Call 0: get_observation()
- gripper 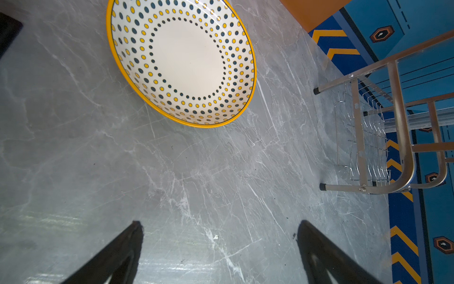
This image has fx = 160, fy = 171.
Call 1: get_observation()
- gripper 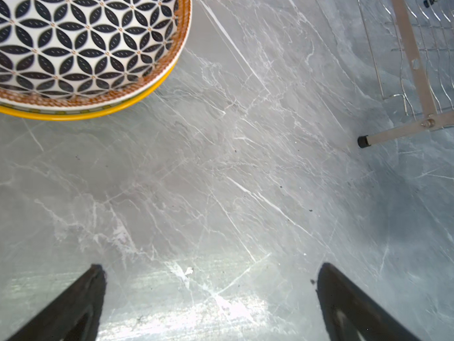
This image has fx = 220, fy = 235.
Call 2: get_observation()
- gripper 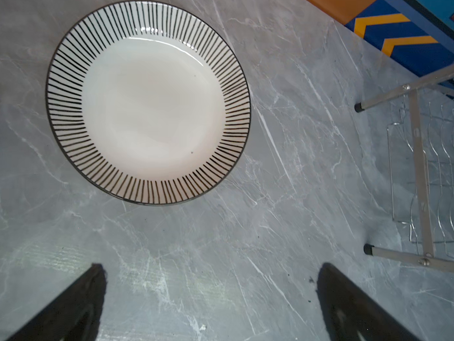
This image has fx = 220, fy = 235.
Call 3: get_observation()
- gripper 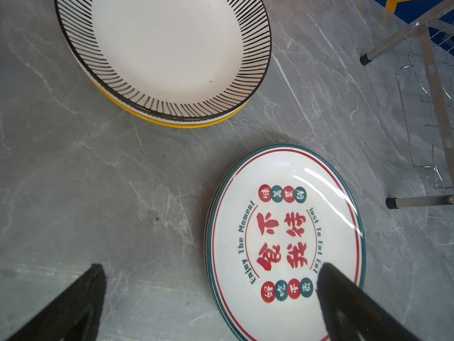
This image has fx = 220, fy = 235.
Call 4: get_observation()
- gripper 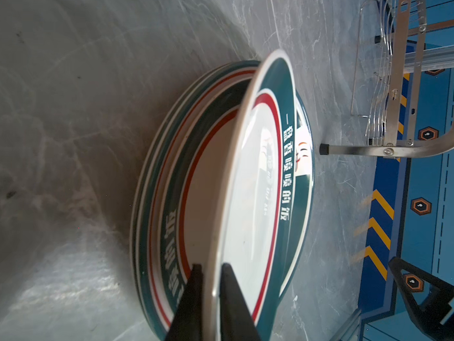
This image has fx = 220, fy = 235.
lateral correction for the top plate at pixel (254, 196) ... Right
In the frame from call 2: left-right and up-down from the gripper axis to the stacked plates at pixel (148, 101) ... Left 8 cm, up 2 cm
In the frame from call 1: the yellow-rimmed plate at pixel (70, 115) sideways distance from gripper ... Left 10 cm
